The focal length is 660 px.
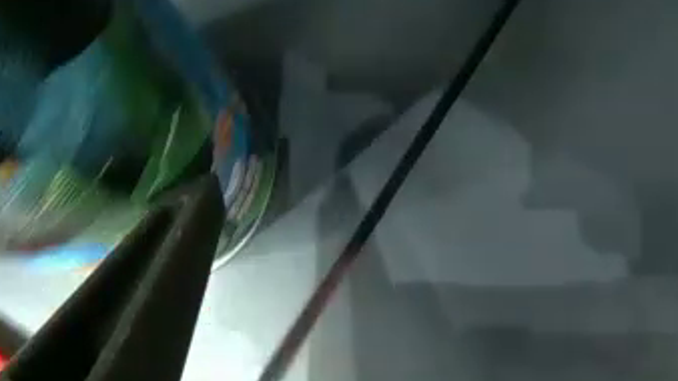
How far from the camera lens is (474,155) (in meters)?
0.187

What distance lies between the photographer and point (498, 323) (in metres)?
0.173

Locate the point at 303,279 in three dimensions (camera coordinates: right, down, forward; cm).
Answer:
(-0.9, 2.5, 18.4)

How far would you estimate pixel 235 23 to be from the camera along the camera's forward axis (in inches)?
8.13

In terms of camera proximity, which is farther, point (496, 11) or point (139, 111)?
point (496, 11)

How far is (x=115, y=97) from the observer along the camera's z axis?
0.108m

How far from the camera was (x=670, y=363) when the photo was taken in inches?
6.45

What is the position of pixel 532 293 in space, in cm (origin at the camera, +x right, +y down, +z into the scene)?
(5.4, 2.9, 17.4)

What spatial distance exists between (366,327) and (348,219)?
31 mm

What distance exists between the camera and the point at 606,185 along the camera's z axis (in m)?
0.179

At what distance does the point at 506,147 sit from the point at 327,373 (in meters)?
0.081

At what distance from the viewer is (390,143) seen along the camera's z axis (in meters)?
0.191

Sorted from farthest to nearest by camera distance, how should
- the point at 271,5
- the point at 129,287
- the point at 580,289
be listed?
1. the point at 271,5
2. the point at 580,289
3. the point at 129,287

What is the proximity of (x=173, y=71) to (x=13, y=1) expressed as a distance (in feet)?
0.132

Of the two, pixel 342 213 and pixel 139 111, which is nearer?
pixel 139 111

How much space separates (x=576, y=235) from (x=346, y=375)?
75mm

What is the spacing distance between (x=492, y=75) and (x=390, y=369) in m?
0.091

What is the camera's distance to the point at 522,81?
0.626 ft

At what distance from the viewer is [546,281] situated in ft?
0.572

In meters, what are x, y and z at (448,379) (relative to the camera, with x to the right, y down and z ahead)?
(0.029, 0.051, 0.171)

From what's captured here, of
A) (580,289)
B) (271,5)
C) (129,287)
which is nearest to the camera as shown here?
(129,287)
